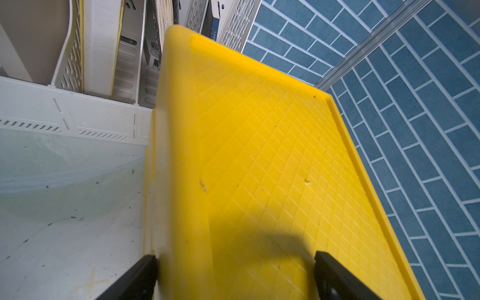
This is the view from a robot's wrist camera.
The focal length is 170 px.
Estimate the left/right move needed to align the gripper with the pulled-out yellow plastic drawer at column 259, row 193. Give it in mm.
Answer: Right by 13 mm.
By how much should the gripper move forward to bring its tips level with the pulled-out yellow plastic drawer (mm)?
Answer: 11 mm.
